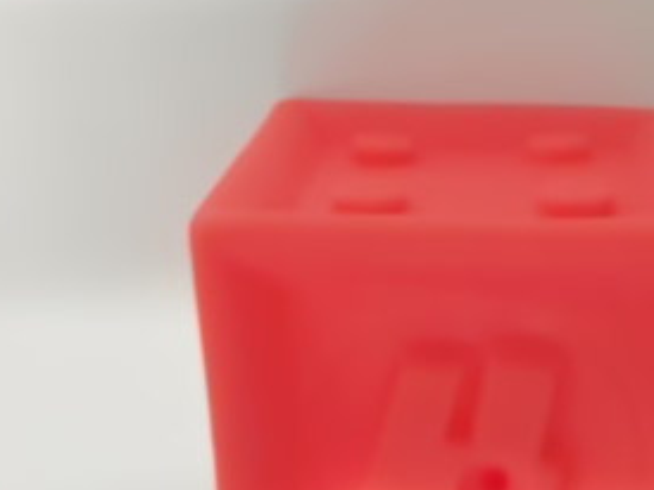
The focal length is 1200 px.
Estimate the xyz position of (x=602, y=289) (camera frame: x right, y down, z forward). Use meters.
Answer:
(0.027, 0.004, 0.116)

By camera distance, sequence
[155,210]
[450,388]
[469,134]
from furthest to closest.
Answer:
[155,210] > [469,134] > [450,388]

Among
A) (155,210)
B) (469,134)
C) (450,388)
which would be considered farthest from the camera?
(155,210)

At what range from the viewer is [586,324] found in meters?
0.117

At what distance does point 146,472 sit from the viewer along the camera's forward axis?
0.611ft

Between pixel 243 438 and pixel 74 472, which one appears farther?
pixel 74 472

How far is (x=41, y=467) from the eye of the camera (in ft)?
0.617

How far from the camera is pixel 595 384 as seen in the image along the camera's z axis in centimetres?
11.9

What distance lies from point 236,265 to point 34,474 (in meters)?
0.086

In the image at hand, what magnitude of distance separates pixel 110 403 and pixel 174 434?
10 mm

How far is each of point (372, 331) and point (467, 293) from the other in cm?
1.0

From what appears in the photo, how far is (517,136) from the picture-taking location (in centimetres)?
14.8

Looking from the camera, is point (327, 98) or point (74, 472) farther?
point (74, 472)

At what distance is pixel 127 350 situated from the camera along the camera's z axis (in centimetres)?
18.0

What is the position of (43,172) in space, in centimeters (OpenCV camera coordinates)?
(-3.8, -1.0, 17.2)

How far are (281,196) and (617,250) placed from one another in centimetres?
3.4

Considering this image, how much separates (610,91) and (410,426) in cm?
6.0

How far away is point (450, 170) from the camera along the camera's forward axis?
137mm

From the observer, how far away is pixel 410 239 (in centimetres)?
11.6

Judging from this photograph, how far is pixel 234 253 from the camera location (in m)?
0.116

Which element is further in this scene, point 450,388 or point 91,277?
point 91,277

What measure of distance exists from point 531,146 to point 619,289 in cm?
3.4

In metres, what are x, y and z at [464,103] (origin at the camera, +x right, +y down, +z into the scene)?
(0.018, -0.019, 0.161)
